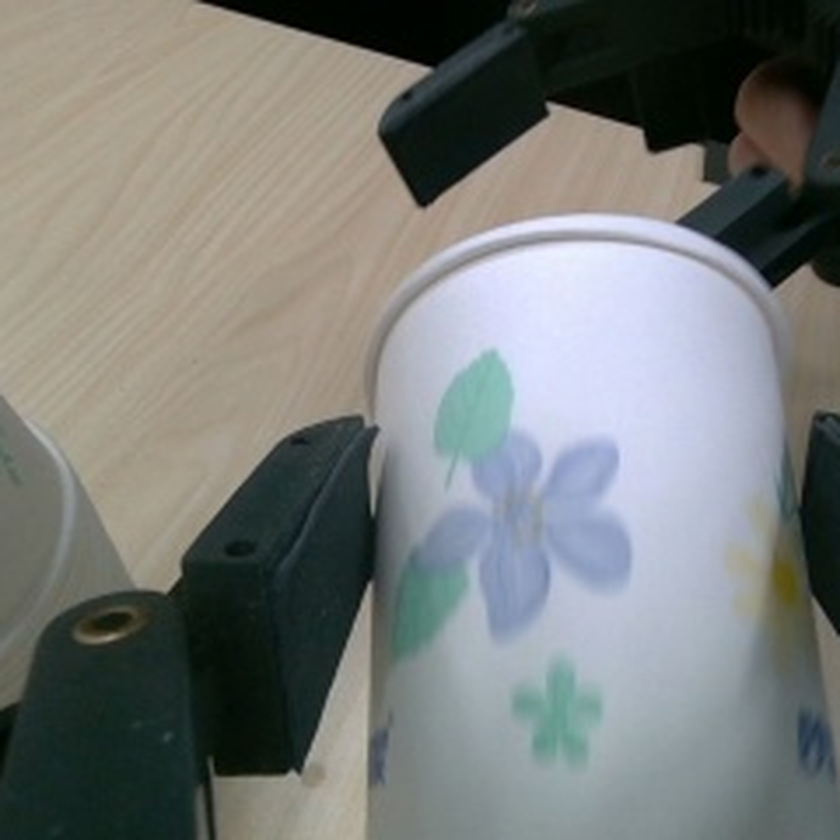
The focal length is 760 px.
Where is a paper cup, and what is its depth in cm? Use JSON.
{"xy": [600, 691], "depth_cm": 6.6}
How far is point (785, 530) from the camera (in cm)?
8.3
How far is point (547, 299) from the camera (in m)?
0.084
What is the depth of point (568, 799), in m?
0.063
